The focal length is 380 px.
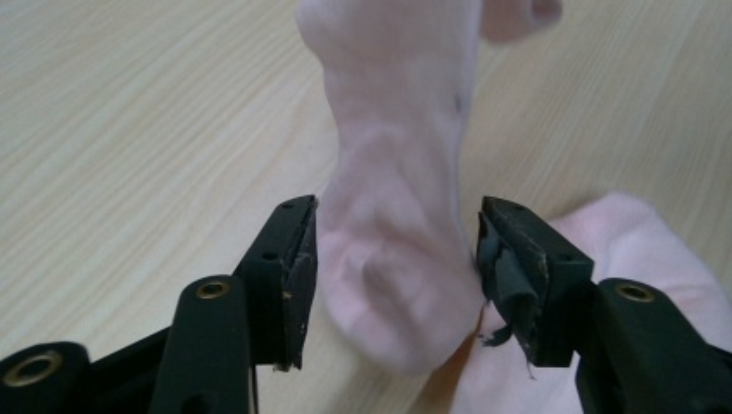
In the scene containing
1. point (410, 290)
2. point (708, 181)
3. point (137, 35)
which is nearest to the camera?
point (410, 290)

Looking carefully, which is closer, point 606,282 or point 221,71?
point 606,282

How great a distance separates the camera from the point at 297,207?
0.10 meters

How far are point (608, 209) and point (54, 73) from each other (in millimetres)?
320

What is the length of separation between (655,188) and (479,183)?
0.271 ft

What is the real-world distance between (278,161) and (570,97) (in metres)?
0.16

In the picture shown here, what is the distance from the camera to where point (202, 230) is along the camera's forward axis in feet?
0.57

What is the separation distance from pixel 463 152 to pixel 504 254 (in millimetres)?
108

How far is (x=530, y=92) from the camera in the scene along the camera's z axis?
208 mm

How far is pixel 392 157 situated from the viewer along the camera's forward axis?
0.411ft

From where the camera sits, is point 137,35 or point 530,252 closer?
point 530,252

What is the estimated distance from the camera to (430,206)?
11.5cm

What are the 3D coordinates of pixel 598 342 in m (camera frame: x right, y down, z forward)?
(0.042, 0.025, 0.068)

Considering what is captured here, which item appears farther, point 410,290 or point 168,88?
point 168,88

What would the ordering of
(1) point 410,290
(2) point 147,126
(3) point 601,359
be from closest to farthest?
(3) point 601,359
(1) point 410,290
(2) point 147,126

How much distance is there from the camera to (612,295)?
0.07 meters

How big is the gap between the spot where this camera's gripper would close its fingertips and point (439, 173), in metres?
0.02

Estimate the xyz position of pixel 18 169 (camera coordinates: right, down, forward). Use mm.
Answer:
(-182, -20, 195)

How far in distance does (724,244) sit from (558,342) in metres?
0.15

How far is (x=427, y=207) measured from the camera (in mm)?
112

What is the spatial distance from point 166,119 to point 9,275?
0.10 metres

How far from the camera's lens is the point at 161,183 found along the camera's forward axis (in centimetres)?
18.8

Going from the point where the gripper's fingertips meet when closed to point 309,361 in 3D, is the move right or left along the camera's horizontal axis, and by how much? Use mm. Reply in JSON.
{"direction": "left", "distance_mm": 32}

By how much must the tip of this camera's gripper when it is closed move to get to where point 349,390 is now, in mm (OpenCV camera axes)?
(-16, 62, 27)

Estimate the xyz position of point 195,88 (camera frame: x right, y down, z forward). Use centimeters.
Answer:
(-10.0, -6.9, 21.8)

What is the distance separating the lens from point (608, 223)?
6.62 inches

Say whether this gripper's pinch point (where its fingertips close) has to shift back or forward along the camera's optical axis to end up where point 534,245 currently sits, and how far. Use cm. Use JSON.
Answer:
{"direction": "back", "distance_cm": 3.6}
